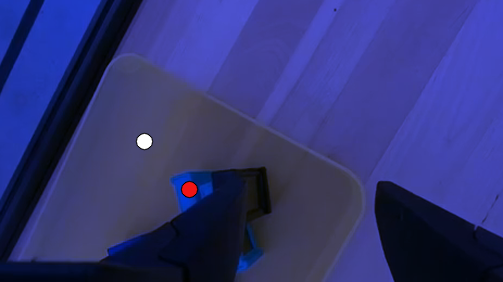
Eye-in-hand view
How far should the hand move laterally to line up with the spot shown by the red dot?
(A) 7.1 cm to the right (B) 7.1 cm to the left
B
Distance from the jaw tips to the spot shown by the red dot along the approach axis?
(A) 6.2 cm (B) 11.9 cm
B
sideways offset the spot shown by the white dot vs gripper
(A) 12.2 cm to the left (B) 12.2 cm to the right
A
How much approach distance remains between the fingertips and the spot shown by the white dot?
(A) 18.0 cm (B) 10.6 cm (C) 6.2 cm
A
